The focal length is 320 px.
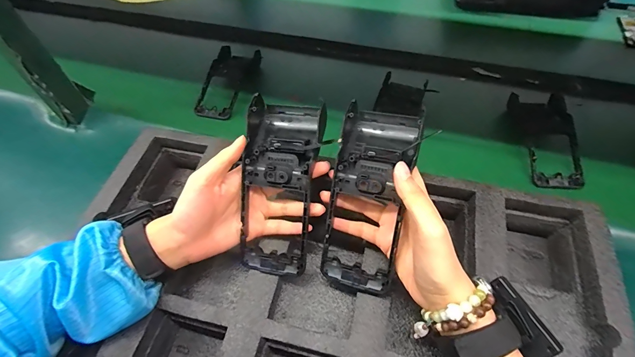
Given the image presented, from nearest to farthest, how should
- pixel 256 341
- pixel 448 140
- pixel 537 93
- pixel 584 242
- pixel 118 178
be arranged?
pixel 256 341 < pixel 584 242 < pixel 118 178 < pixel 448 140 < pixel 537 93

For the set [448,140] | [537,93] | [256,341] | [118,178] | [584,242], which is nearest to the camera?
[256,341]

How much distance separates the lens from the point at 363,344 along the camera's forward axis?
30.4 cm

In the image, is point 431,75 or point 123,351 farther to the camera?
point 431,75

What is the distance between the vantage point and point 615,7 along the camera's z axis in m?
0.757

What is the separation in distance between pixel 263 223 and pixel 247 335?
110mm

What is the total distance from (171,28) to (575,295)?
0.923 m

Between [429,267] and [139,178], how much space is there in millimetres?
383

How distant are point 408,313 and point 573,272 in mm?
191

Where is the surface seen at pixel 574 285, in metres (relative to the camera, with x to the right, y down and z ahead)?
(0.277, 0.115, 0.348)

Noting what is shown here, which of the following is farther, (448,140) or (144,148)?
(448,140)

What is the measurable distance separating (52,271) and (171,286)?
111 mm

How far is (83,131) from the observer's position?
22.61 inches

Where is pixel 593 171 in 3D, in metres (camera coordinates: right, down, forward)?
(0.436, -0.011, 0.509)

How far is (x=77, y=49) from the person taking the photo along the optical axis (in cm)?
86.9

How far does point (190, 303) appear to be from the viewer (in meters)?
0.333

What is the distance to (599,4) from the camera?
0.734 metres

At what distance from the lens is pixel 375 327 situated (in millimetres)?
311

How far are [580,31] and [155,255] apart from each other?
954 mm

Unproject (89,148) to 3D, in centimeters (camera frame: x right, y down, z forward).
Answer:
(-39.8, -5.2, 56.3)

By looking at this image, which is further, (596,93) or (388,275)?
(596,93)

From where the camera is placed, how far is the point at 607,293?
0.320 meters

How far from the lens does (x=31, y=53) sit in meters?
0.483
